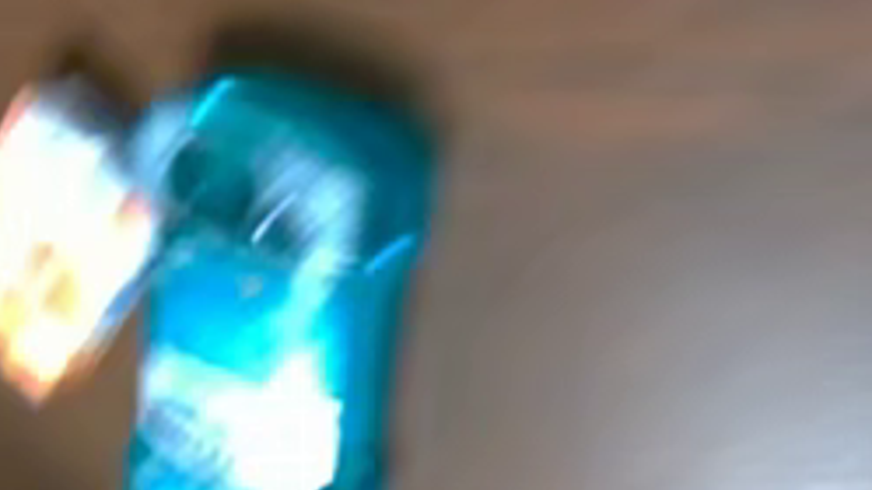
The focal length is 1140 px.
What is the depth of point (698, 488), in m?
0.303
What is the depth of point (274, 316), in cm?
28.8
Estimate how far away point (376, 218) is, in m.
0.278
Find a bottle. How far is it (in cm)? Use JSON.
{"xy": [285, 166], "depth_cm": 27.3}
